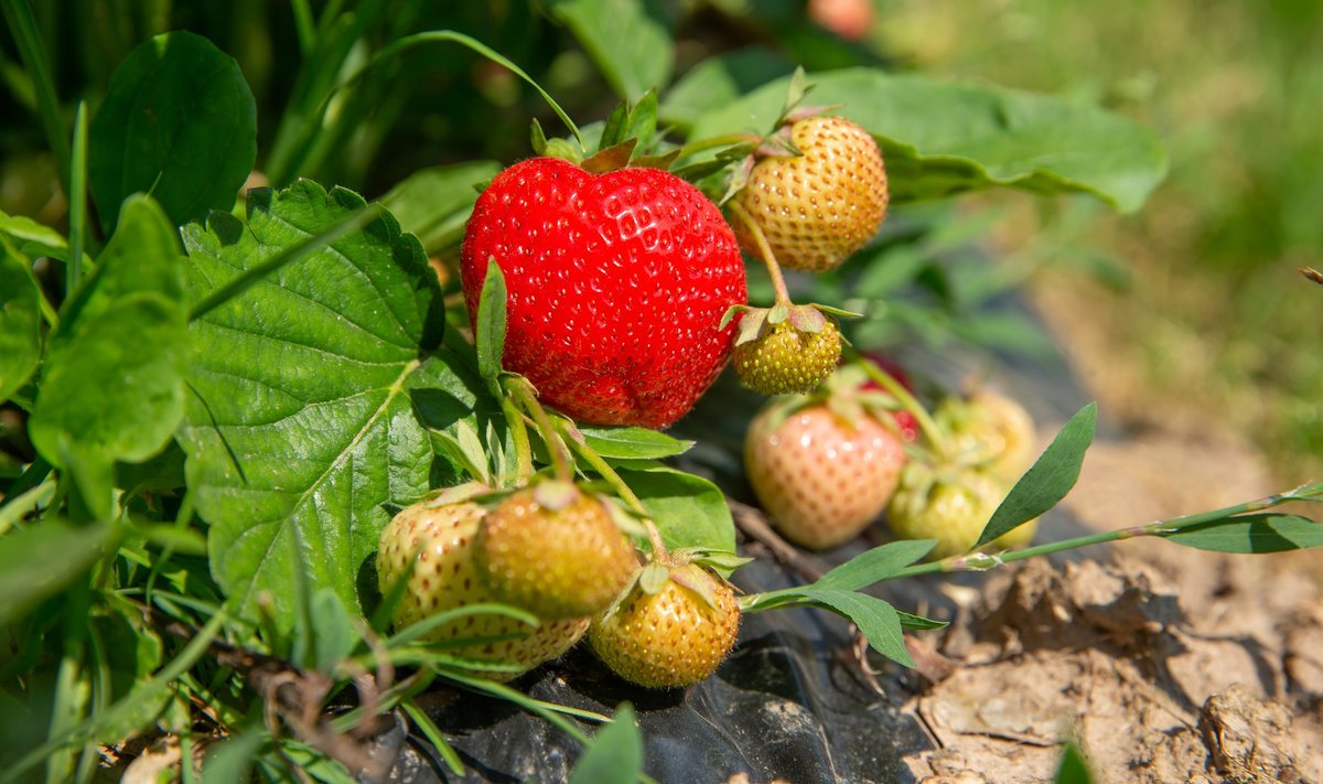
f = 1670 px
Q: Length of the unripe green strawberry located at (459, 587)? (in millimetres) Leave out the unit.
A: 27
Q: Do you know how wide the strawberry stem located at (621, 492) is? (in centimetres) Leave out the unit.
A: 0.2
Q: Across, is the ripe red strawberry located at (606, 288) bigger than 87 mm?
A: No.
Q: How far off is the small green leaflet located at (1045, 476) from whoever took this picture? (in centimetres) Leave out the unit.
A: 24.3
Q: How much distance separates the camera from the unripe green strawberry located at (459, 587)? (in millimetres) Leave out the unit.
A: 219
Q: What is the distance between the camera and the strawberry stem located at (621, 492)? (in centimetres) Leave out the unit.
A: 23.1
